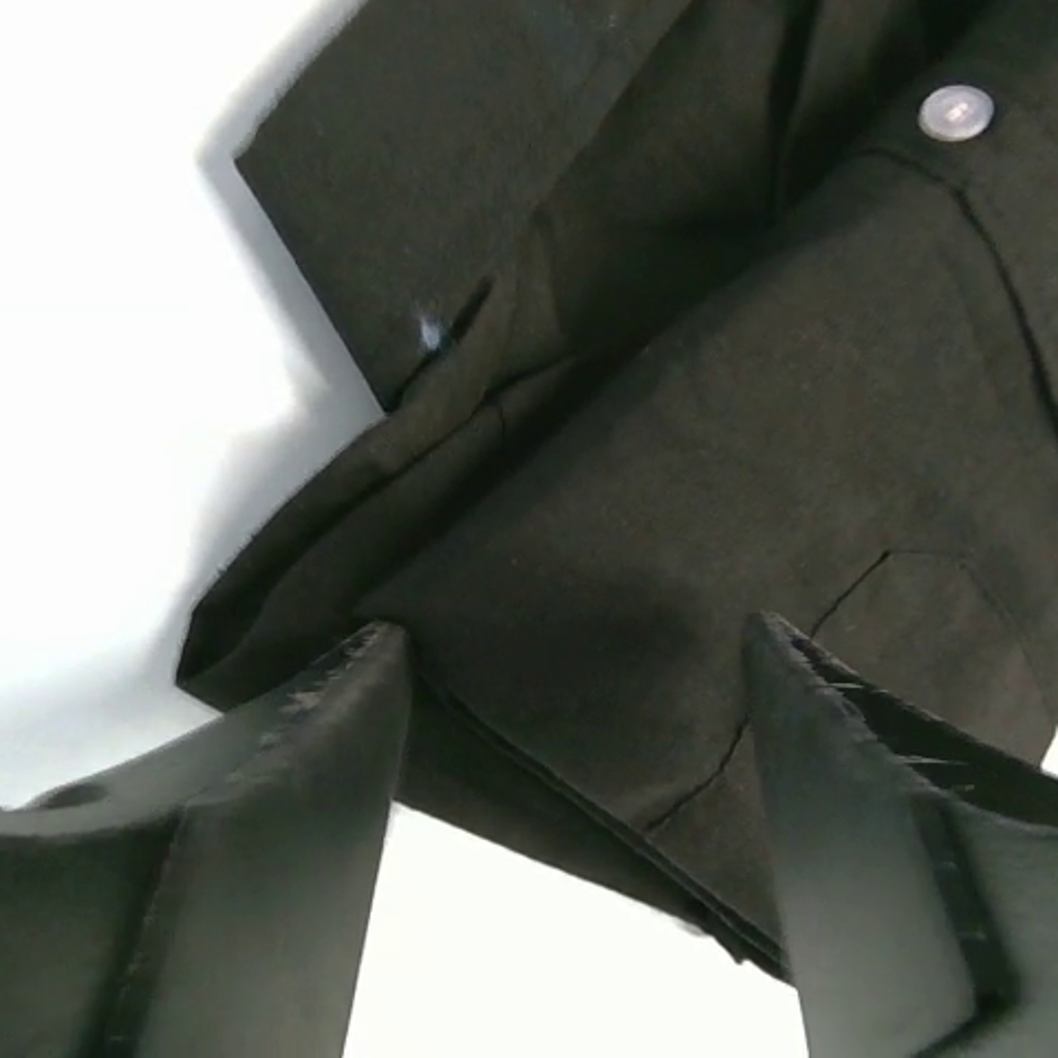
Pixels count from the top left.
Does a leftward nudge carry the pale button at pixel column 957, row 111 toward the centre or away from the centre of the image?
toward the centre
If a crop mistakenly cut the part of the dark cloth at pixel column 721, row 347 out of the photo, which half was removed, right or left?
right
